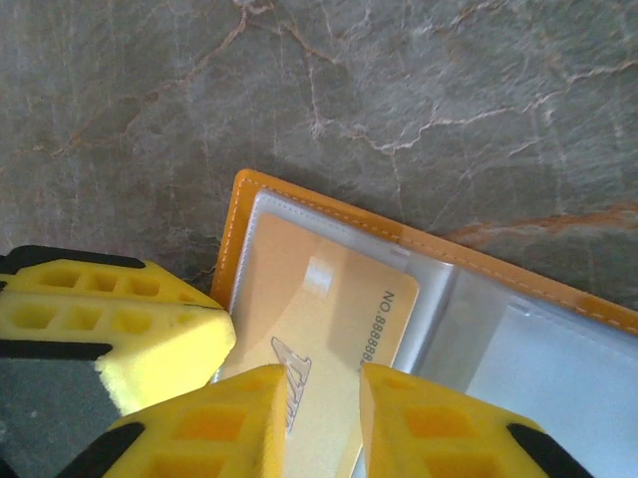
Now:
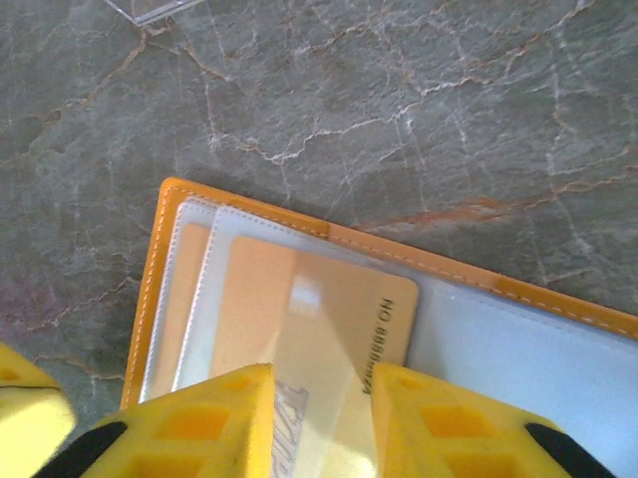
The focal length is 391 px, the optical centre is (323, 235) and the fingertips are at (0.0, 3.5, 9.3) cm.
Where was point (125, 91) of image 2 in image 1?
[223, 72]
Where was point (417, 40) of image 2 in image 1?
[567, 17]
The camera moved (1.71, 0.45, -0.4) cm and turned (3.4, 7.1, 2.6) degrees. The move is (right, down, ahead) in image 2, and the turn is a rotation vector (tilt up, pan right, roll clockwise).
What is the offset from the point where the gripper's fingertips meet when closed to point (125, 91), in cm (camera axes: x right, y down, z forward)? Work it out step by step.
Match in image 1: (223, 72)
Lens distortion: small
Without the rotation = (223, 72) rotated by (-3.4, -7.1, -2.6) degrees = (165, 98)
Disparity in x = 165 - 125 = 40 px
Pixels from centre = 165 - 323 = -158 px
Depth = (focal length * move right - pixels from centre * move ahead) / disparity = (391 * 1.71 - (-158) * (-0.4)) / 40 = (668.61 - 63.2) / 40 = 605.41 / 40 = 15.1 cm
Right of the camera = (x - centre x) * depth / focal length = (125 - 323) * 15.1 / 391 = -7.6 cm
Down from the camera = (y - centre y) * depth / focal length = (91 - 235) * 15.1 / 391 = -5.6 cm
Offset = (right, down, depth) - fingertips = (-7.6, -5.6, 15.1) - (0.0, 3.5, 9.3) = (-7.6, -9.1, 5.8) cm
Would closing now pinch that exact spot? no
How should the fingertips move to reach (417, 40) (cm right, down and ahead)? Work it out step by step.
Match in image 1: (567, 17)
Lens distortion: small
Without the rotation = (567, 17) rotated by (-3.4, -7.1, -2.6) degrees = (490, 50)
Disparity in x = 490 - 417 = 73 px
Pixels from centre = 490 - 323 = 167 px
Depth = (focal length * move right - pixels from centre * move ahead) / disparity = (391 * 1.71 - 167 * (-0.4)) / 73 = (668.61 - (-66.8)) / 73 = 735.41 / 73 = 10.1 cm
Right of the camera = (x - centre x) * depth / focal length = (417 - 323) * 10.1 / 391 = 2.4 cm
Down from the camera = (y - centre y) * depth / focal length = (40 - 235) * 10.1 / 391 = -5.0 cm
Offset = (right, down, depth) - fingertips = (2.4, -5.0, 10.1) - (0.0, 3.5, 9.3) = (2.4, -8.5, 0.8) cm
Would closing now pinch that exact spot? no
